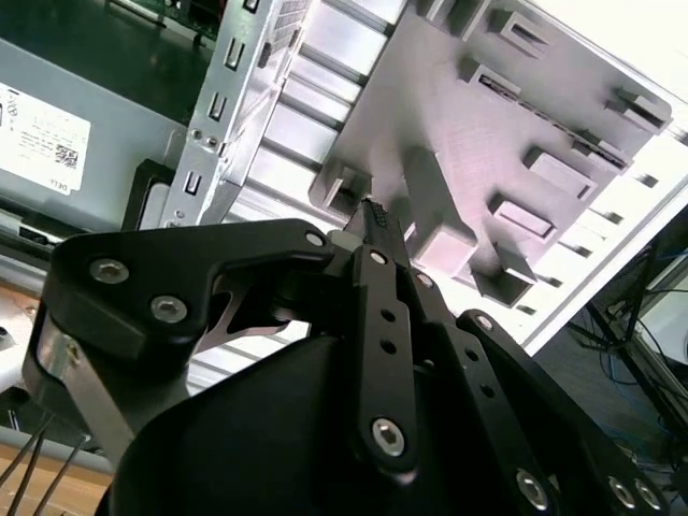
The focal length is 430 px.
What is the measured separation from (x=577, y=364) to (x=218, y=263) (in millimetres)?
1760

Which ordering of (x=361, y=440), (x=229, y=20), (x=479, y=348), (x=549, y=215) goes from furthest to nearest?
(x=549, y=215)
(x=229, y=20)
(x=479, y=348)
(x=361, y=440)

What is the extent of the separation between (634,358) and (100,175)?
1.259 meters

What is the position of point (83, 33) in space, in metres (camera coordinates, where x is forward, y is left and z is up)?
(0.287, 0.177, 0.151)

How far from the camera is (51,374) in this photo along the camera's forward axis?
0.267ft

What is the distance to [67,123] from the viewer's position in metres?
0.192

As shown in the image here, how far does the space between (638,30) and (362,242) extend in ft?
0.995

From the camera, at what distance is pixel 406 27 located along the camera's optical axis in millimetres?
300

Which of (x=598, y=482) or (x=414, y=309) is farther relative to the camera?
(x=414, y=309)

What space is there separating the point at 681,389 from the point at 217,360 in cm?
125.9

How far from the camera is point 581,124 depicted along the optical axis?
1.078 feet

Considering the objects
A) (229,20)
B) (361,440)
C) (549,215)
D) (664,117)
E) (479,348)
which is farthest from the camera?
(549,215)

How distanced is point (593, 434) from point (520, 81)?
291 mm

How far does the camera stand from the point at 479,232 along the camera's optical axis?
15.07 inches

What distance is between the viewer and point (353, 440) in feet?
0.200

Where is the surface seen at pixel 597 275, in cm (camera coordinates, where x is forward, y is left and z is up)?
(41.1, -24.8, -2.0)

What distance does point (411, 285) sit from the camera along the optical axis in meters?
0.121

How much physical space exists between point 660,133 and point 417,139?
17.6cm

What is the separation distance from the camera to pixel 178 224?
203mm

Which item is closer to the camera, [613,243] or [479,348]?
[479,348]

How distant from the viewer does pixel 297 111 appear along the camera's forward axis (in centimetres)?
34.0

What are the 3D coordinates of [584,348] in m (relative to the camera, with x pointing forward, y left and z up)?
(1.511, -0.865, -0.335)
